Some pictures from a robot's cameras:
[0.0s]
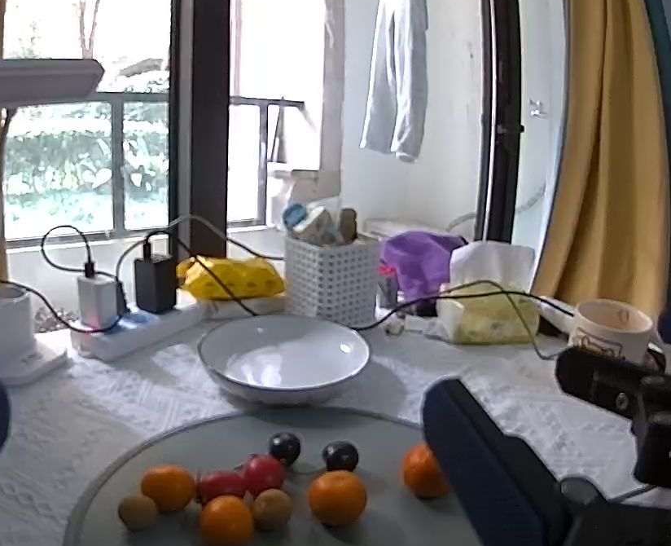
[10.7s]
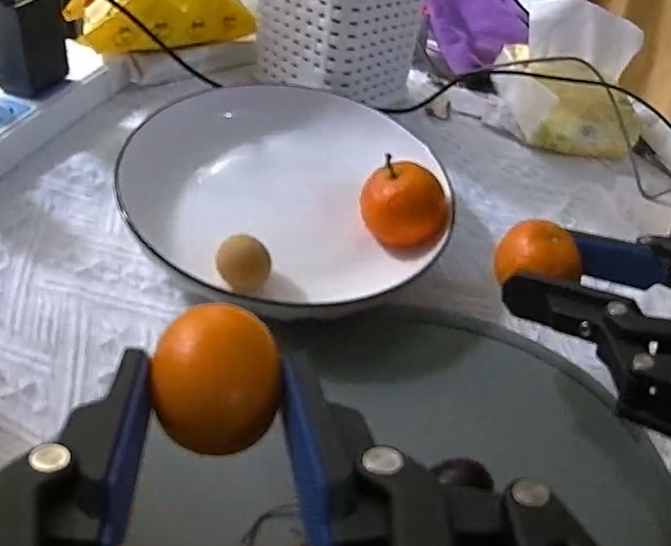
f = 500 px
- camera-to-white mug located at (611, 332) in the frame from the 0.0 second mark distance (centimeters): 45.4
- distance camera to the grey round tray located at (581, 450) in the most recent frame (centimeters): 20.5
